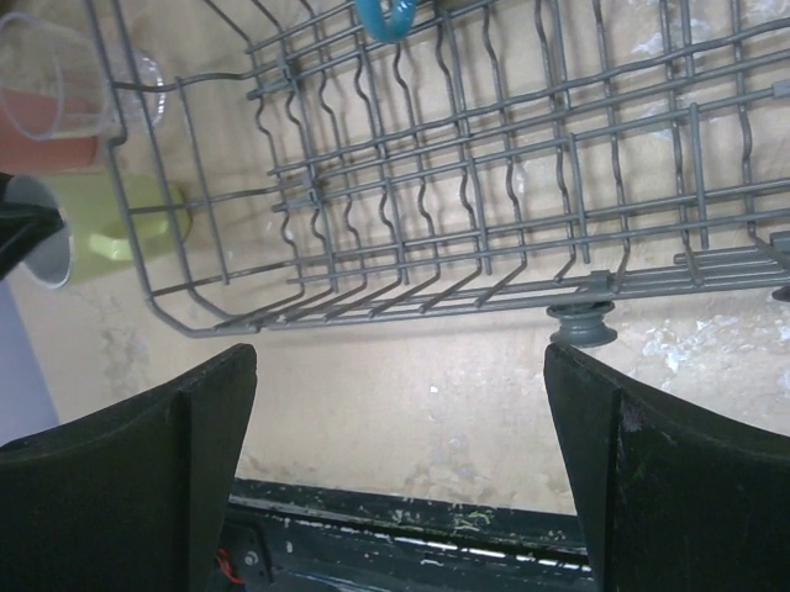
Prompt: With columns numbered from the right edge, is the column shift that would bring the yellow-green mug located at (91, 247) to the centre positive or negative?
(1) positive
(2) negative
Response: 2

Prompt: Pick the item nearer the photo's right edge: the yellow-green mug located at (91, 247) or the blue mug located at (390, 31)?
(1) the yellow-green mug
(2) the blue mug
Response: 2

